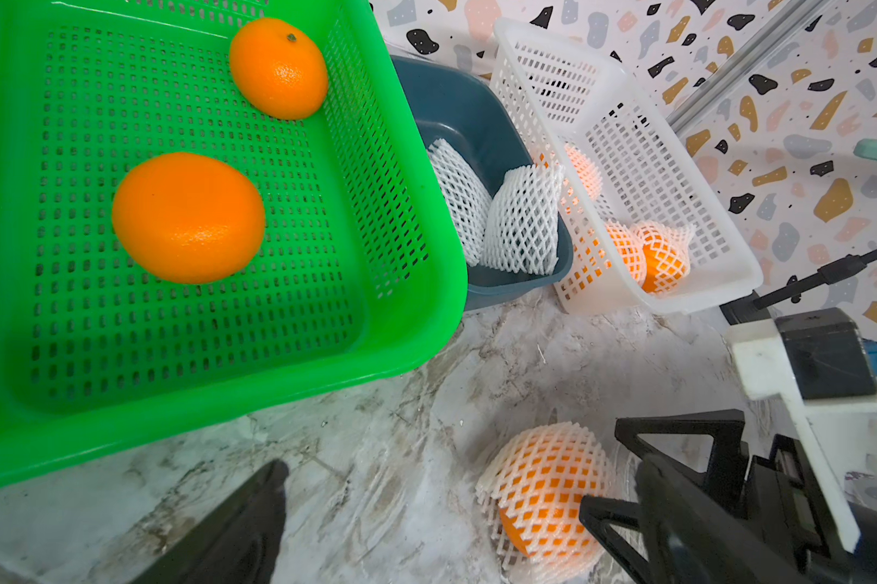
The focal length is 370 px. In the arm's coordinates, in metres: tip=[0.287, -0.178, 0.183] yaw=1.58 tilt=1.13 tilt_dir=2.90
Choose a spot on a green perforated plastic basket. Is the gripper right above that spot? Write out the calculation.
Green perforated plastic basket: at (93, 359)
Where the gripper would land: (328, 511)
Error right in the picture ≈ -0.138 m
Error up in the picture ≈ 0.063 m
Picture right, in the arm's axes = (cos(yaw), sin(yaw)) = (cos(1.58), sin(1.58)) = (-0.009, 1.000)
Picture up, in the arm's axes = (-sin(yaw), cos(yaw)) = (-1.000, -0.009)
Move = error right · picture right + error up · picture up = -0.138 · (-0.009, 1.000) + 0.063 · (-1.000, -0.009) = (-0.062, -0.139) m
Goal = tip + move = (0.287, -0.178) + (-0.062, -0.139) = (0.225, -0.317) m
Distance to move = √((-0.062)² + (-0.139)²) = 0.152 m
Lined up (within 0.02 m)? 0.152 ≥ 0.02, so no
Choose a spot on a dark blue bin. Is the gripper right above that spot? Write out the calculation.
Dark blue bin: at (456, 107)
Where the gripper would land: (328, 511)
Error right in the picture ≈ 0.060 m
Error up in the picture ≈ 0.356 m
Picture right, in the arm's axes = (cos(yaw), sin(yaw)) = (cos(1.58), sin(1.58)) = (-0.009, 1.000)
Picture up, in the arm's axes = (-sin(yaw), cos(yaw)) = (-1.000, -0.009)
Move = error right · picture right + error up · picture up = 0.060 · (-0.009, 1.000) + 0.356 · (-1.000, -0.009) = (-0.357, 0.057) m
Goal = tip + move = (0.287, -0.178) + (-0.357, 0.057) = (-0.070, -0.121) m
Distance to move = √((-0.357)² + 0.057²) = 0.362 m
Lined up (within 0.02 m)? 0.362 ≥ 0.02, so no
